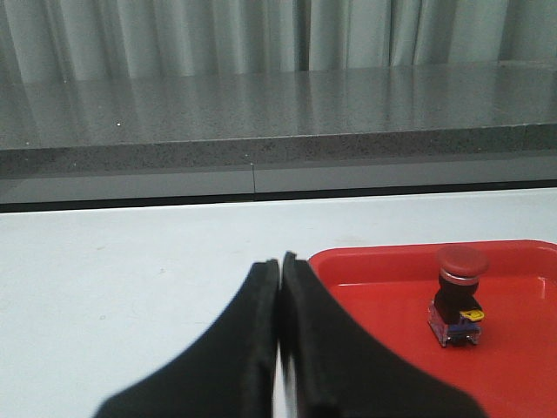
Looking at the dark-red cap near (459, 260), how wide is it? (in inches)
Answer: My estimate is 1.4 in.
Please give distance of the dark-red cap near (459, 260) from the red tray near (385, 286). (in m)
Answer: 0.109 m
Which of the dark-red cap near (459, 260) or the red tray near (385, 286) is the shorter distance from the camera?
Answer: The dark-red cap.
